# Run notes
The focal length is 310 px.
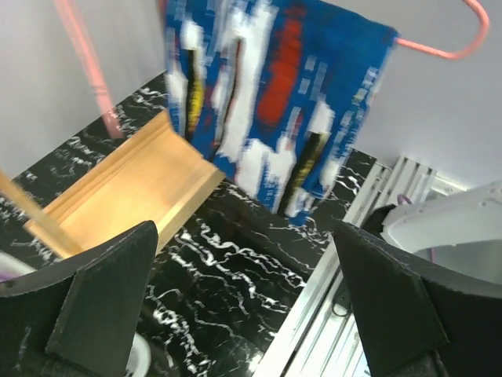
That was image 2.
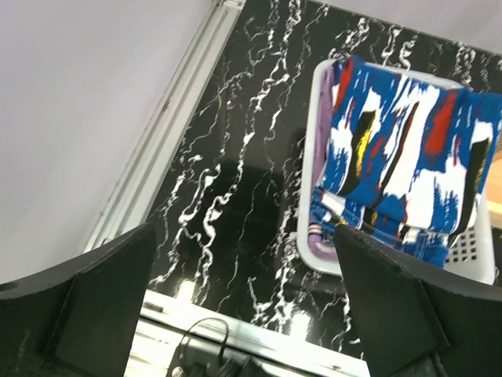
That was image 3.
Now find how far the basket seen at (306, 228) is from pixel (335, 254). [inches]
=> 2.5
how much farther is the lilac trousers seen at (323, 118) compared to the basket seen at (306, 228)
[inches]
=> 3.2
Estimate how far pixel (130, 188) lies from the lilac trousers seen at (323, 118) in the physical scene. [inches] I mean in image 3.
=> 13.3
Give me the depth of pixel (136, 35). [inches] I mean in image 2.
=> 32.7
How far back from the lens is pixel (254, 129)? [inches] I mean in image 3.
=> 22.4
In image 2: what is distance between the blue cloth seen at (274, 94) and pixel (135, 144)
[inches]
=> 21.1
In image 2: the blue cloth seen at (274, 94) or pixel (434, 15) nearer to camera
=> blue cloth seen at (274, 94)
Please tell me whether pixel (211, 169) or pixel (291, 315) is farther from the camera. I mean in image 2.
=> pixel (211, 169)
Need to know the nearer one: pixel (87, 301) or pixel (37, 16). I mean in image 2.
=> pixel (87, 301)
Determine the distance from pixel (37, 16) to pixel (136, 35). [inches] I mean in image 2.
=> 10.1
